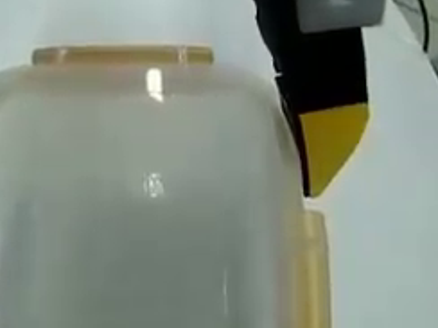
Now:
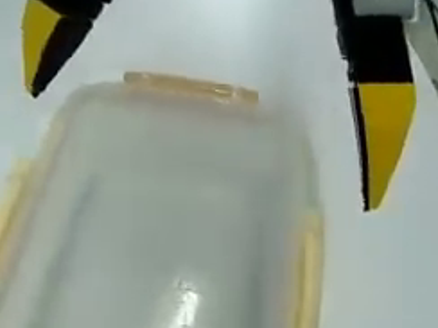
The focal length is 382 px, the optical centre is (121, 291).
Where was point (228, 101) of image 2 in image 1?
[173, 66]
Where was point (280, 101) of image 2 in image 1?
[235, 55]
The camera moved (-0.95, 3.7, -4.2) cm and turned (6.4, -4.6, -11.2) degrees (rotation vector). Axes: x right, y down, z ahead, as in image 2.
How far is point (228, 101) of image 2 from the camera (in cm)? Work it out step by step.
Same point in image 1: (173, 66)
Lens distortion: too large to triangulate
Depth ≈ 23.6 cm
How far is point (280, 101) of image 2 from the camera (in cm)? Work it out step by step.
Same point in image 1: (235, 55)
Lens distortion: too large to triangulate
Depth ≈ 23.3 cm
